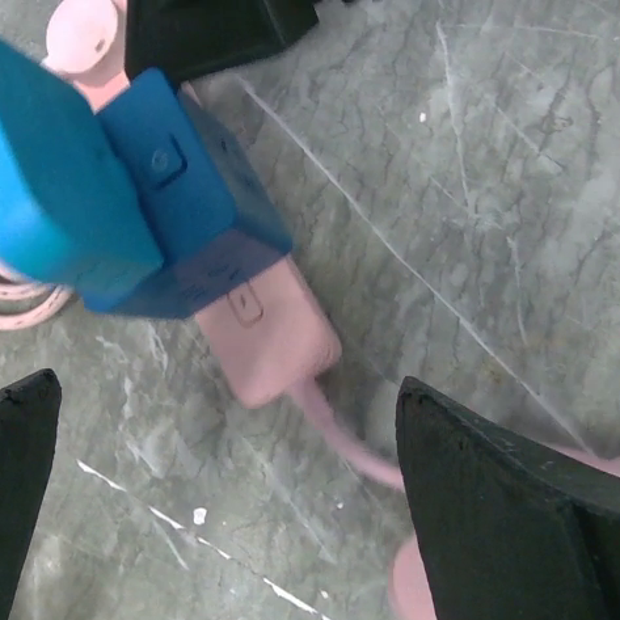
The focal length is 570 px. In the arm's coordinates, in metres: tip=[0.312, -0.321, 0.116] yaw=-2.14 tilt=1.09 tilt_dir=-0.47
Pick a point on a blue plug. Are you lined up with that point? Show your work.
Blue plug: at (41, 176)
Spot straight below the gripper: (273, 402)
Gap right in the image ~ -0.037 m
Gap up in the image ~ 0.045 m
Image right, in the arm's axes = (cos(yaw), sin(yaw)) = (cos(-2.14), sin(-2.14)) = (-0.539, -0.842)
Image up, in the arm's axes = (-sin(yaw), cos(yaw)) = (0.842, -0.539)
Move = gap right * image right + gap up * image up = -0.037 * (-0.539, -0.842) + 0.045 * (0.842, -0.539) = (0.058, 0.007) m
Target = tip + move = (0.312, -0.321) + (0.058, 0.007) = (0.370, -0.314) m
Distance to move = sqrt(0.058**2 + 0.007**2) = 0.058 m
Lined up (within 0.02 m)? 0.058 >= 0.02, so no
